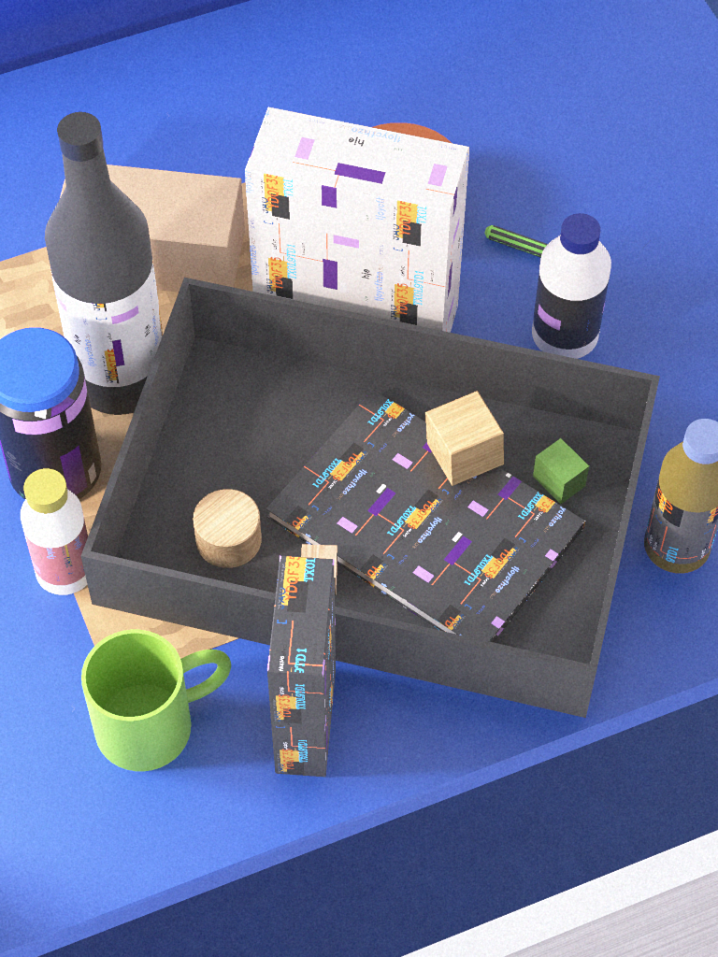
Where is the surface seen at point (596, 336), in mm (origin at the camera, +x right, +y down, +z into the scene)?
(193, -115, 1686)

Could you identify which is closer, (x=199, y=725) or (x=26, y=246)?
(x=199, y=725)

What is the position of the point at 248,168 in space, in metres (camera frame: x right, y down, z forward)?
(-0.082, -0.229, 1.531)

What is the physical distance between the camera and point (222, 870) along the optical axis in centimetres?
146.3

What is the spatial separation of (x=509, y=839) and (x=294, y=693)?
113.8cm

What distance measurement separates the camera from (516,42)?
6.136ft

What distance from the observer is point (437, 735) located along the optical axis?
151.7cm

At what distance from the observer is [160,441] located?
1.643 m

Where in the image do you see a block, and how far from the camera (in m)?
(561,471), 1.594 m

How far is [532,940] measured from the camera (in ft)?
3.564

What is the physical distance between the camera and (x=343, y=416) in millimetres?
1656

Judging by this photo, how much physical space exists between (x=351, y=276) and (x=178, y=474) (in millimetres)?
206

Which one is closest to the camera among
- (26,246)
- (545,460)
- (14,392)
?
(14,392)

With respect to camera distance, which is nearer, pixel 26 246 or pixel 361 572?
pixel 361 572

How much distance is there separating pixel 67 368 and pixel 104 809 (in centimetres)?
31.8

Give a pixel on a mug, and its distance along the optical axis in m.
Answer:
(139, 689), 1.531 m

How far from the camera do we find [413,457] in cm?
162.1

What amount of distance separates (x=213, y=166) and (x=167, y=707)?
559 mm

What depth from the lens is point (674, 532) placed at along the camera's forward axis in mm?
1539
